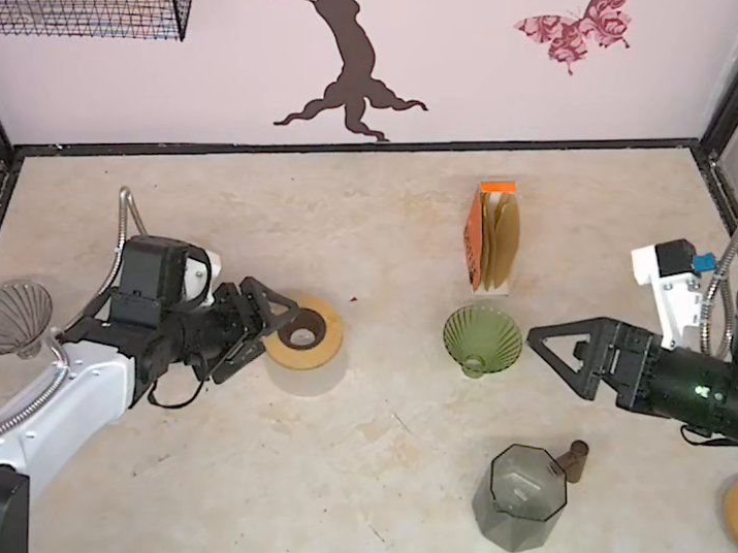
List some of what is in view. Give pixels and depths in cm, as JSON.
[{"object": "brown paper filter stack holder", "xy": [493, 217], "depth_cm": 104.5}, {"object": "grey ribbed glass dripper", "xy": [2, 320], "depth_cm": 96.8}, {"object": "grey glass server with knob", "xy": [521, 495], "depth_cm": 92.0}]
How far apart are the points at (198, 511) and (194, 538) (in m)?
0.03
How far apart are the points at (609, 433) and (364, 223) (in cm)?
44.4
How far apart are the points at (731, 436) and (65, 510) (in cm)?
70.1
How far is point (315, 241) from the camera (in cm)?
111.5
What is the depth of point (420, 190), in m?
1.18
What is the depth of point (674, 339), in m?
0.60
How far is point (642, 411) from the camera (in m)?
0.60
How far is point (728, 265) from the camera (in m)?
0.60
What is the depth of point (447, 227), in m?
1.13
